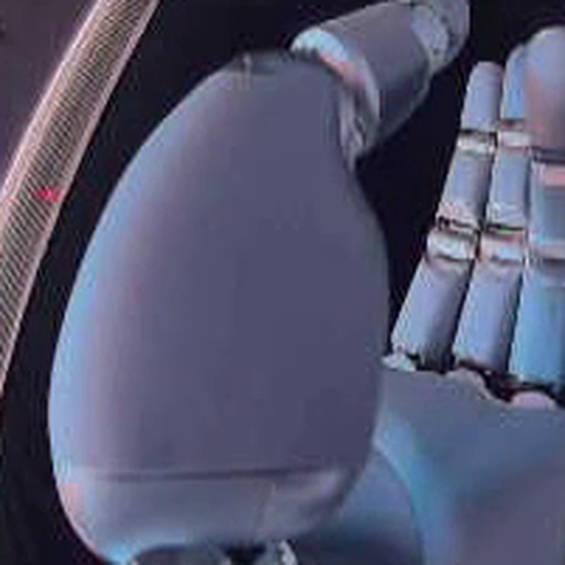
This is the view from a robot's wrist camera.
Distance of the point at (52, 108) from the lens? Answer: Looks like 1.42 metres.
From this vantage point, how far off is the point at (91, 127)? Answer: Looks like 1.53 metres.
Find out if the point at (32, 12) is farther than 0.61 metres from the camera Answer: yes
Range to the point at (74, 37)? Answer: Close to 1.42 metres.
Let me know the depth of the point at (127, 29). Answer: It's 1.49 metres away.
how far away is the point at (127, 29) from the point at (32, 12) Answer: It's about 0.43 metres.
